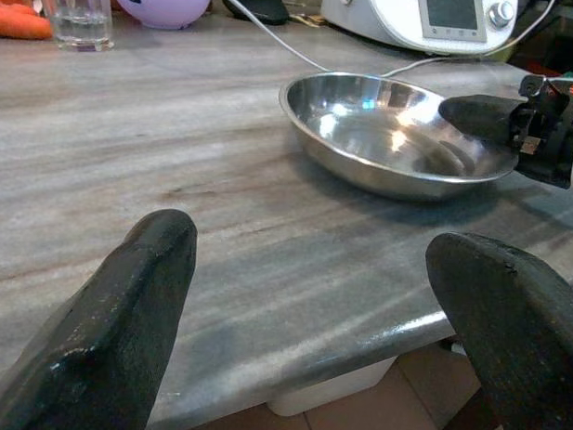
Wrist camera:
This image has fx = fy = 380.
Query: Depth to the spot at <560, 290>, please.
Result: 6.6 cm
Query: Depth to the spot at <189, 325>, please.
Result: 14.1 cm
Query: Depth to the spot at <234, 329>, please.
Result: 14.2 cm
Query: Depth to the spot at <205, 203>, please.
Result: 20.0 cm
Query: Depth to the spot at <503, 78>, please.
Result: 53.0 cm
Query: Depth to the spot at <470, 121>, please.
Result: 27.1 cm
